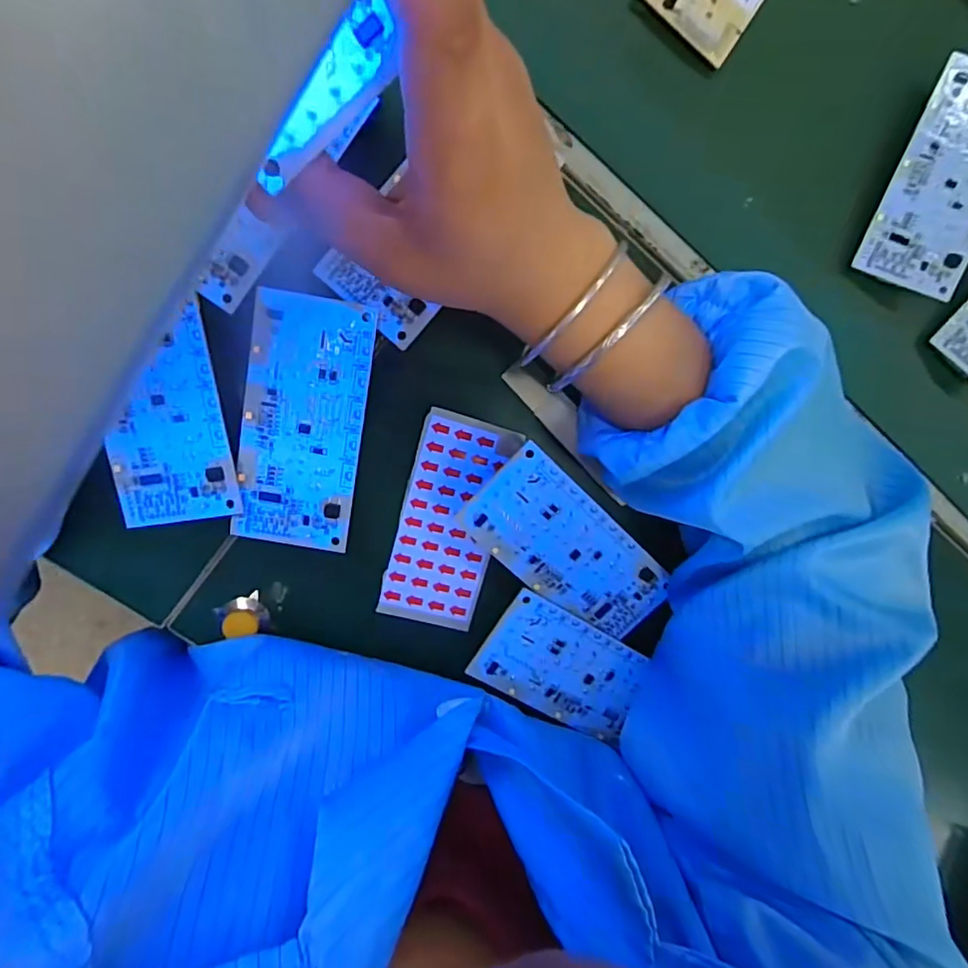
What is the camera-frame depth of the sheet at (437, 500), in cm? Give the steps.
Edge pixels: (478, 420), (417, 621)
Real size across the view: about 11.0 cm
Size in the image = sqrt((478 - 417)^2 + (621 - 420)^2) = 210 px
Focal length: about 560 px
Depth = focal length * real size / size in the image = 560 * 11.0 / 210 = 29.3 cm
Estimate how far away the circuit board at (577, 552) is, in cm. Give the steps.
Edge pixels: (491, 476), (640, 623)
Real size across the view: about 10.8 cm
Size in the image = sqrt((640 - 491)^2 + (623 - 476)^2) = 209 px
Depth = focal length * real size / size in the image = 560 * 10.8 / 209 = 28.9 cm
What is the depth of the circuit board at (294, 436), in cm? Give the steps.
Edge pixels: (318, 296), (287, 544)
Real size across the view: about 11.6 cm
Size in the image = sqrt((318 - 287)^2 + (544 - 296)^2) = 250 px
Depth = focal length * real size / size in the image = 560 * 11.6 / 250 = 26.0 cm
